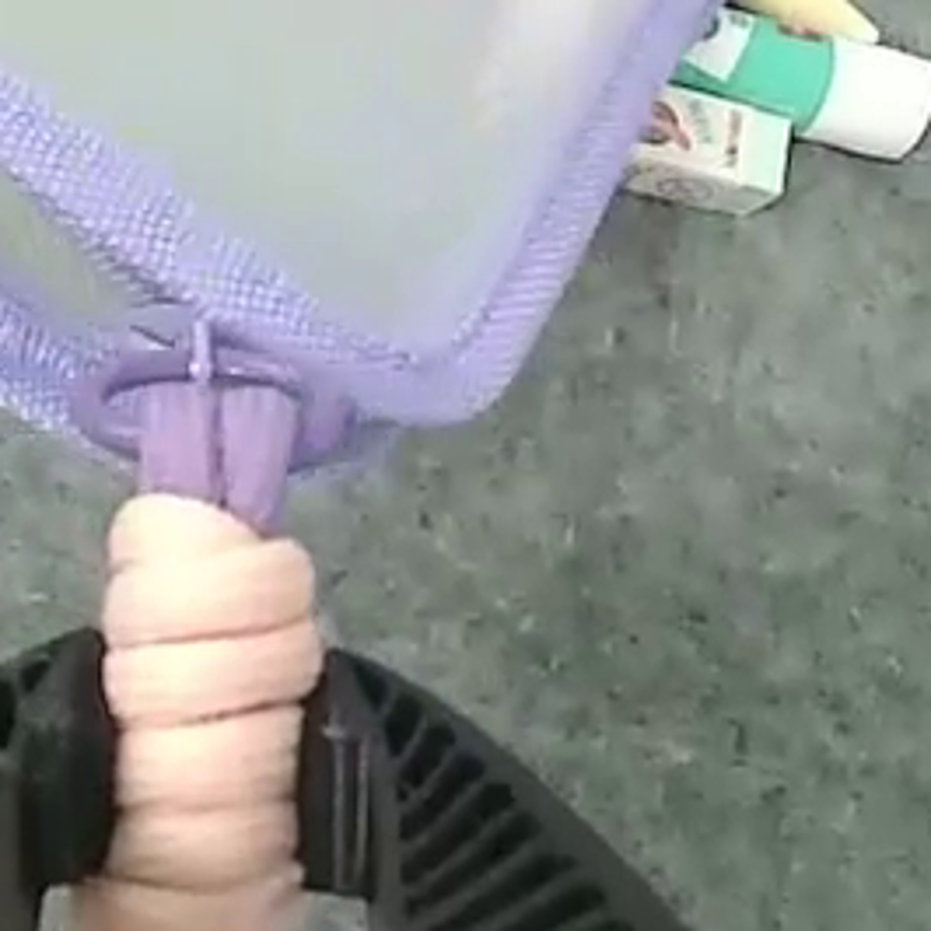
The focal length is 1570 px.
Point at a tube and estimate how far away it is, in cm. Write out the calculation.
Position in the image: (859, 99)
Edge pixels: (796, 131), (819, 40)
Size in pixels = √((819 - 796)² + (131 - 40)²) = 94 px
True size ≈ 1.7 cm
Distance = focal length · true size / size in pixels = 1570 · 1.7 / 94 = 28.4 cm
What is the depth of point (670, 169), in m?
0.292
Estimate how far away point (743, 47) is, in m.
0.295
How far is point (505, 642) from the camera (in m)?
0.276
